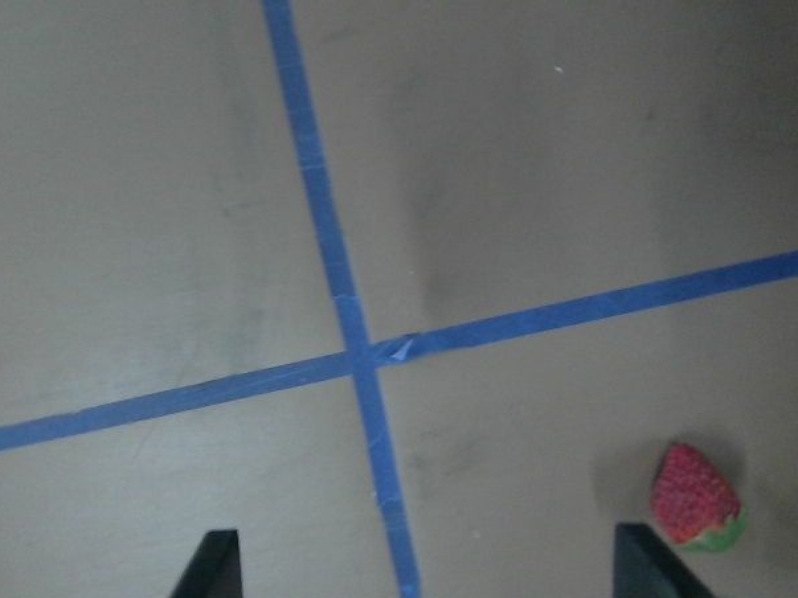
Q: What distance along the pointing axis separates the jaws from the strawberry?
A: 0.064 m in the pointing direction.
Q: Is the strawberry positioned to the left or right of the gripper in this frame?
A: Looks like right.
